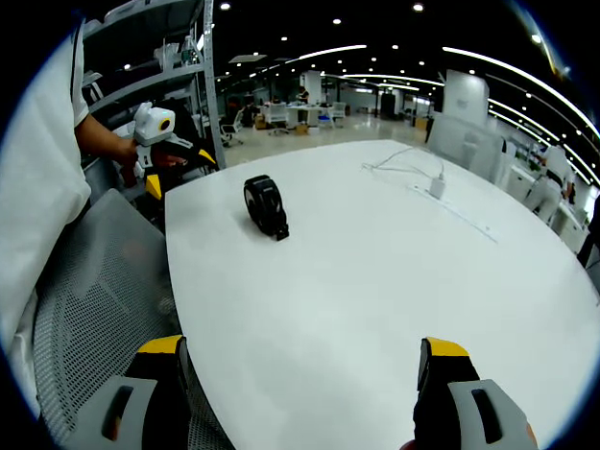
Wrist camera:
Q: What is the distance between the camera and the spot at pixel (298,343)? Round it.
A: 0.18 meters
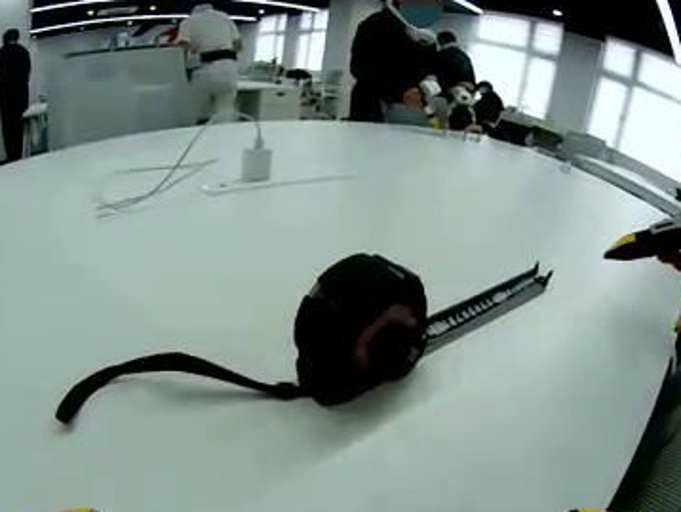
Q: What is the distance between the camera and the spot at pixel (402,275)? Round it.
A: 0.23 meters
